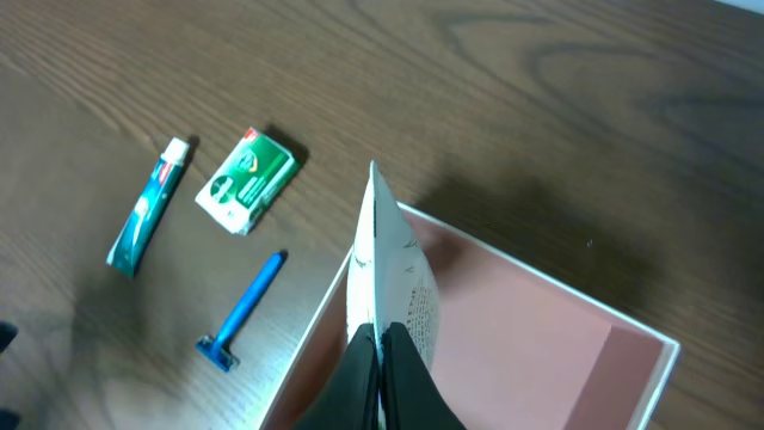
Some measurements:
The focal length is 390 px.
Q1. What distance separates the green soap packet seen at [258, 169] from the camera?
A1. approximately 350 millimetres

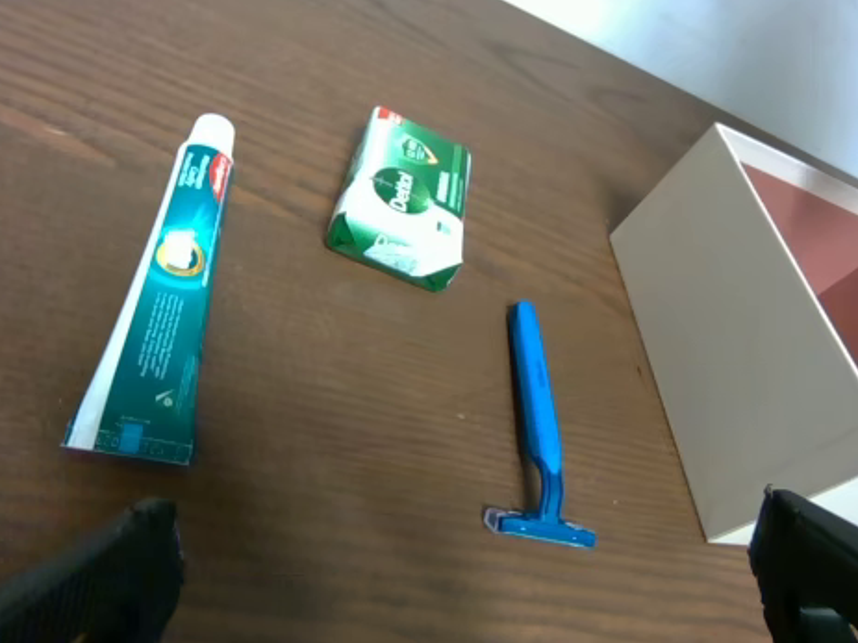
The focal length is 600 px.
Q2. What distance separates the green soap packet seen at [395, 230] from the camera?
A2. approximately 254 millimetres

